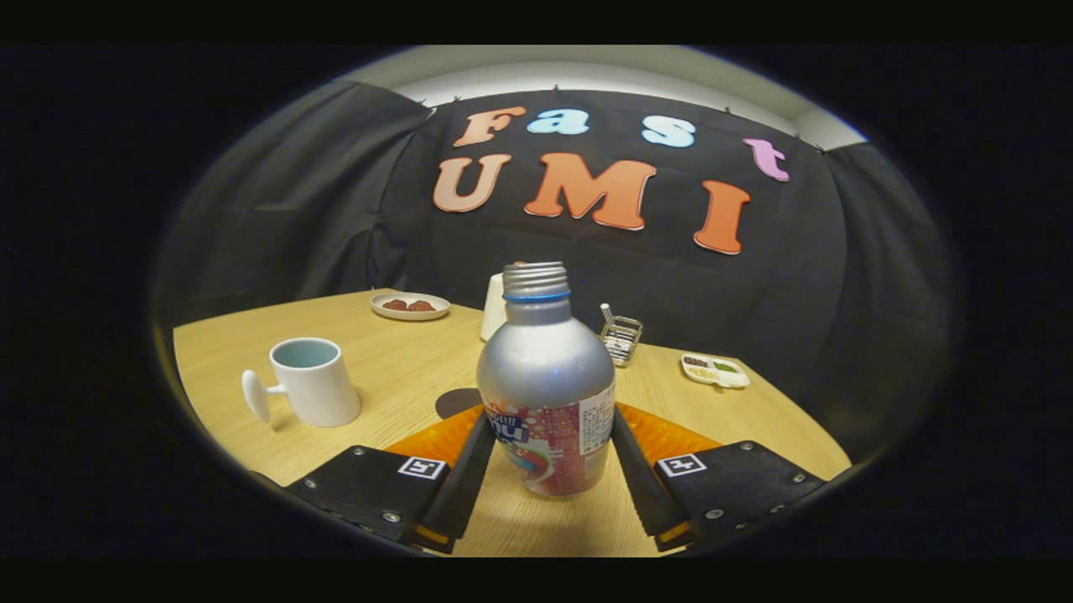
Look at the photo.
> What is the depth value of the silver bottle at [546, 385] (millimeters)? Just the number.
100
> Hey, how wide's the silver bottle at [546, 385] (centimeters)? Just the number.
5.8
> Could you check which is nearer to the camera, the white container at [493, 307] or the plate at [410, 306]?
white container
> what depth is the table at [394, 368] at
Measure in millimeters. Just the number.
354
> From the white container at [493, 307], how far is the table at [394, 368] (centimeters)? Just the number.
24.2
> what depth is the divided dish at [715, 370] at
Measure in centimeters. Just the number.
53.8
